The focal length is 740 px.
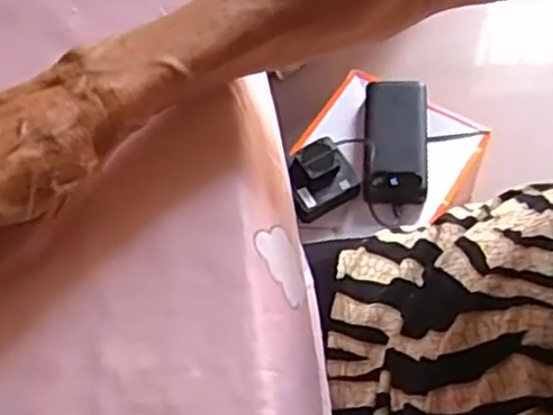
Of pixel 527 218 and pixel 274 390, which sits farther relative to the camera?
pixel 527 218

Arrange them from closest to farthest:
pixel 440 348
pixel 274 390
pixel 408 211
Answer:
pixel 274 390 < pixel 440 348 < pixel 408 211

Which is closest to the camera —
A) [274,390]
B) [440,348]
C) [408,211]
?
[274,390]

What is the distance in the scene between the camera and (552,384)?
33.3 cm

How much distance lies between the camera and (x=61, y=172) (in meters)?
0.358

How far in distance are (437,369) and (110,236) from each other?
18.7 cm

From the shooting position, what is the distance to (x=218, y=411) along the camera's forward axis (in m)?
0.348

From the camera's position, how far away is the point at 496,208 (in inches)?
19.28

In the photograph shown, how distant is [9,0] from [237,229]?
0.218 metres

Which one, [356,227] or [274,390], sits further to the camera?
[356,227]

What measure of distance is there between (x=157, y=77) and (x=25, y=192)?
86 millimetres

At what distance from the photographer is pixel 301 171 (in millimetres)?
815

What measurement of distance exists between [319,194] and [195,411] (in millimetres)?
484

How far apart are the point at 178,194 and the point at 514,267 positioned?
0.185 m

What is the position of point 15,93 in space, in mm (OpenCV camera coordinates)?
(-129, -56, 371)

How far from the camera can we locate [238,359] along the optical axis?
1.176 feet

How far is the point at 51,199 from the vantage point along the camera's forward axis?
1.179ft

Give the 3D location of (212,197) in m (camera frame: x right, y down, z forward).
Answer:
(-0.035, -0.006, 0.410)

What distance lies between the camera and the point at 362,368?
0.477 meters

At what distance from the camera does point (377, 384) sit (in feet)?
1.533

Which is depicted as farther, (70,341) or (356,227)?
(356,227)

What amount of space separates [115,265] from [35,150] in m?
0.073

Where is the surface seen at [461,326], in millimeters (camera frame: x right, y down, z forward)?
(98, 63, 387)
